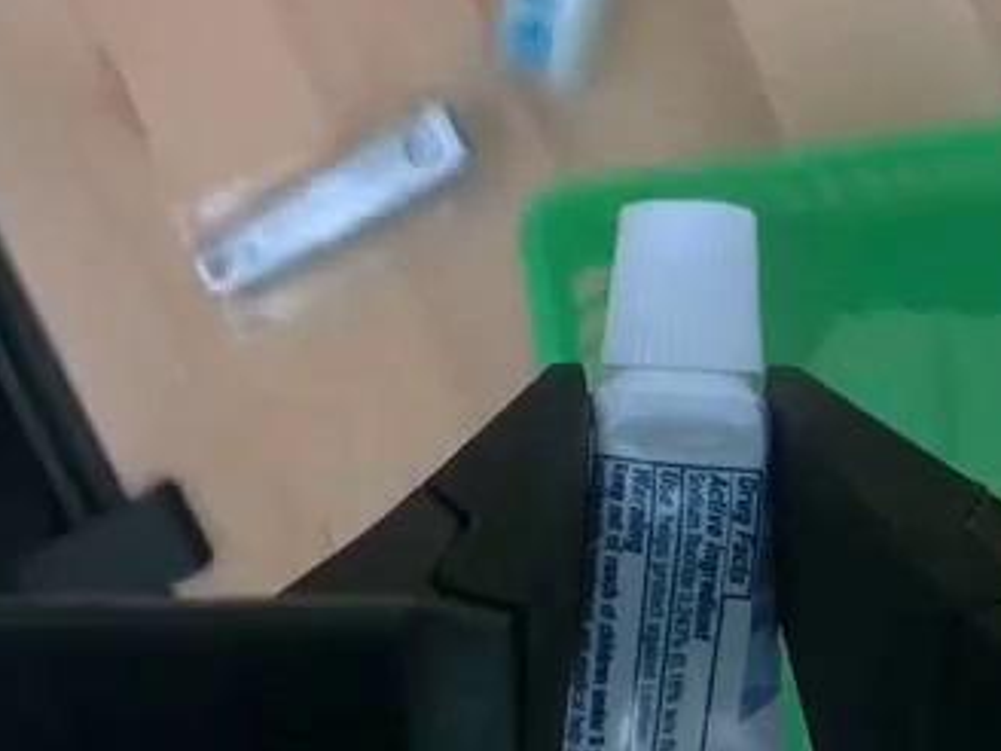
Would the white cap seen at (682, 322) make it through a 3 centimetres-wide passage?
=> Yes.
